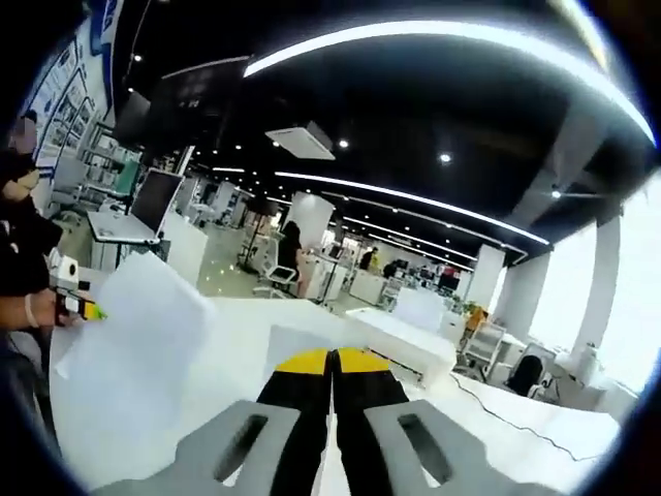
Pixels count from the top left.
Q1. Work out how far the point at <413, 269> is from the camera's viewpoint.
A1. The point at <413, 269> sits about 5.179 metres away.

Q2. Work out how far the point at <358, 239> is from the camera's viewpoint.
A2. The point at <358, 239> sits about 5.554 metres away.

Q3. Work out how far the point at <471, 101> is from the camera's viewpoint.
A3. The point at <471, 101> sits about 1.506 metres away.

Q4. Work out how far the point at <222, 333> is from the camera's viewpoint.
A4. The point at <222, 333> sits about 0.537 metres away.

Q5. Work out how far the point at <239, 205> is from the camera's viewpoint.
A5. The point at <239, 205> sits about 4.900 metres away.

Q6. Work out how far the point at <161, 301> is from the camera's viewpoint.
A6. The point at <161, 301> sits about 0.298 metres away.

